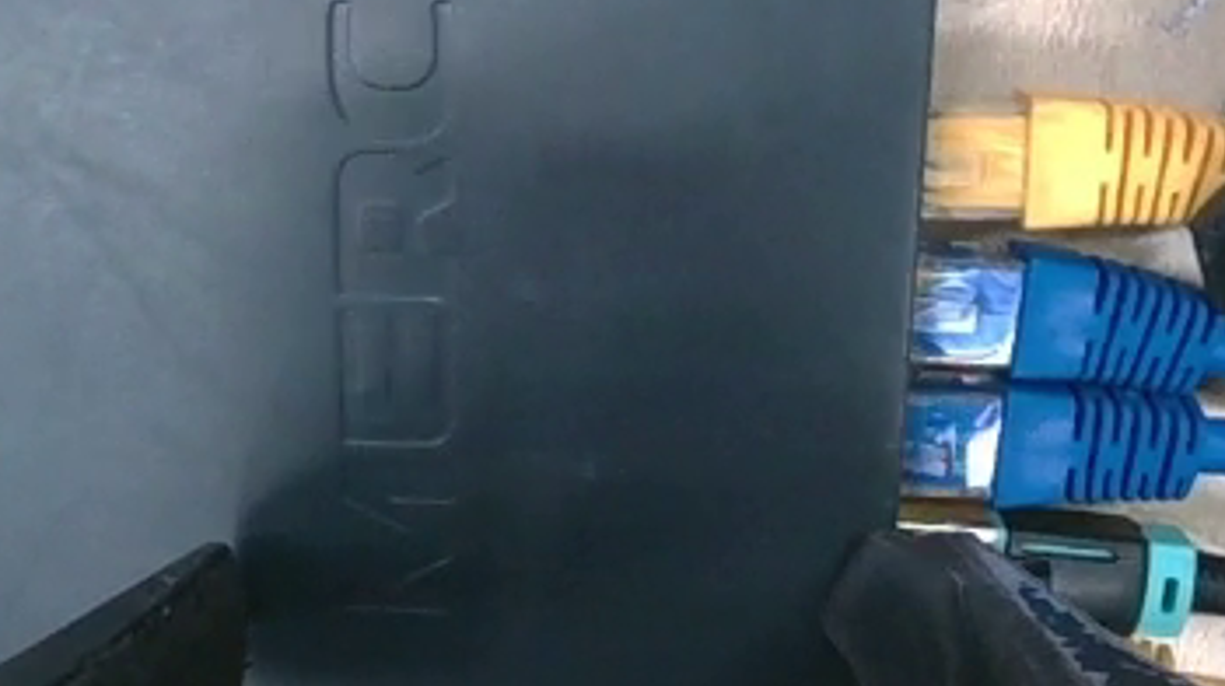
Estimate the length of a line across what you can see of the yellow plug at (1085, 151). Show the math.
True size ≈ 1.3 cm
Edges: (1085, 99), (1085, 229)
Size in the image = 229 - 99 = 130 px
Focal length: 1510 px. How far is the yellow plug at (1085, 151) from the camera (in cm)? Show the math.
Distance from the camera = focal length × true size / size in the image = 1510 × 1.3 / 130 = 15.1 cm
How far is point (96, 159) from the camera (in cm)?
14.0
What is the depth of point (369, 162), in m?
0.14
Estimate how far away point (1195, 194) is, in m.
0.15
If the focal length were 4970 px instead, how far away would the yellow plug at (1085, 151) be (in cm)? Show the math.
Distance from the camera = focal length × true size / size in the image = 4970 × 1.3 / 130 = 49.7 cm
